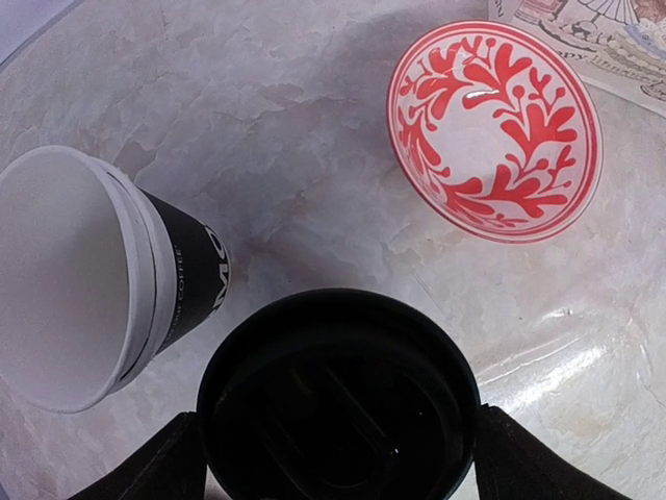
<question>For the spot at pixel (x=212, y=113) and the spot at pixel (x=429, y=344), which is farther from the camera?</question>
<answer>The spot at pixel (x=212, y=113) is further.</answer>
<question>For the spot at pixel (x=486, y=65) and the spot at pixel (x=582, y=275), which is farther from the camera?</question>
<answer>The spot at pixel (x=582, y=275) is further.</answer>
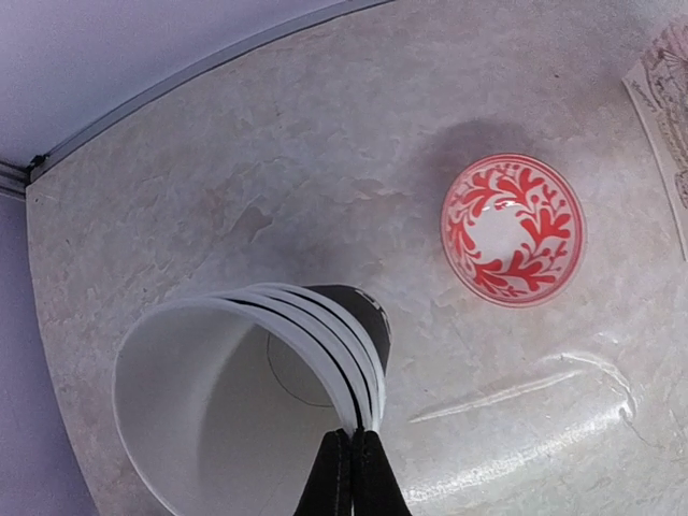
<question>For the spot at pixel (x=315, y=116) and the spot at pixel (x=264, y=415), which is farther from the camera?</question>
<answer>The spot at pixel (x=315, y=116) is further.</answer>
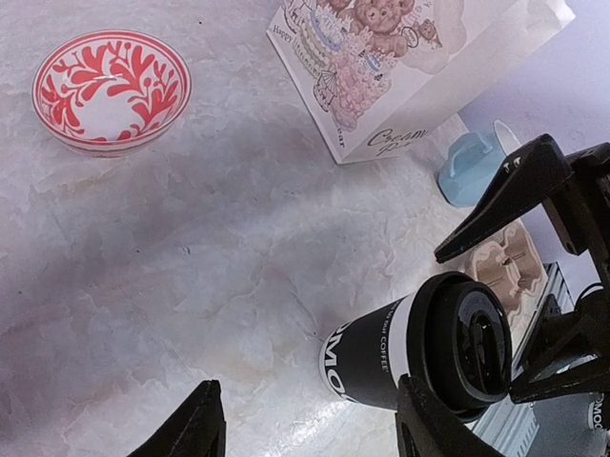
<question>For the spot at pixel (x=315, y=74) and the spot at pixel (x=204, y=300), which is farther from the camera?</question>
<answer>The spot at pixel (x=315, y=74) is further.</answer>
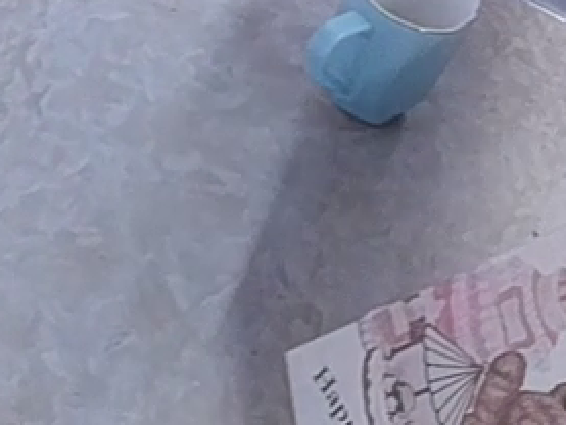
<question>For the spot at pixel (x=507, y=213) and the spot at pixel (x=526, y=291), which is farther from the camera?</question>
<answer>The spot at pixel (x=507, y=213) is further.</answer>
